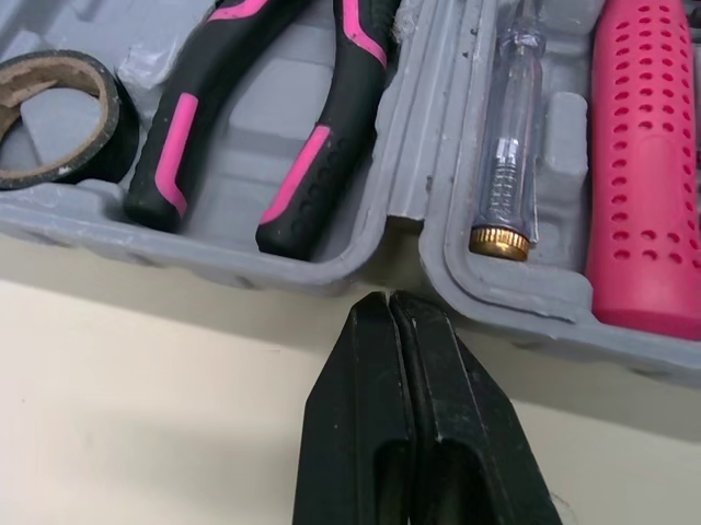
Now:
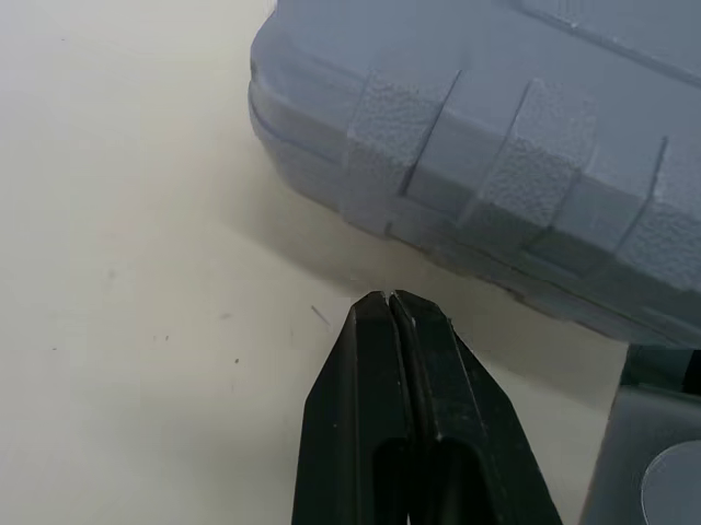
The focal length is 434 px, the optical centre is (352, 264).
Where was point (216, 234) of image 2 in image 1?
hidden
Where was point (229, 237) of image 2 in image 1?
hidden
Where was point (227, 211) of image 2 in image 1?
hidden
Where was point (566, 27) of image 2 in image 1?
out of view
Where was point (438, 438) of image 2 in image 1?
on the gripper
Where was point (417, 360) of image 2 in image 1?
on the gripper
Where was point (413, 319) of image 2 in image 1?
on the gripper
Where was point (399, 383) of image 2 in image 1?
on the gripper
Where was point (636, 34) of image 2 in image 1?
out of view
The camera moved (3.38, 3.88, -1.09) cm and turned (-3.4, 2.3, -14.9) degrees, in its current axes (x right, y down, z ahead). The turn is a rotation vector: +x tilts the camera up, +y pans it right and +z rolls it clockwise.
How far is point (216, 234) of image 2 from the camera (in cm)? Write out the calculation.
Same point in image 1: hidden, so can't triangulate
Estimated depth ≈ 10.4 cm
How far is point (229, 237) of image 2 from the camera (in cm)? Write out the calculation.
Same point in image 1: hidden, so can't triangulate
Estimated depth ≈ 10.4 cm
